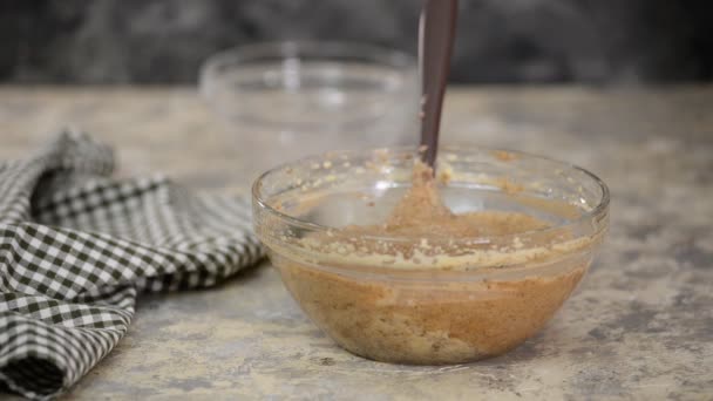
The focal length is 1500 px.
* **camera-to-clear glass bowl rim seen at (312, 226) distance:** 83 cm
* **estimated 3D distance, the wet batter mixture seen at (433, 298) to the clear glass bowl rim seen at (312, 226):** 8 cm
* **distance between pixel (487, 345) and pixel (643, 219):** 33 cm
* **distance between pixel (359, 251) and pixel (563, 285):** 12 cm
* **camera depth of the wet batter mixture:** 82 cm
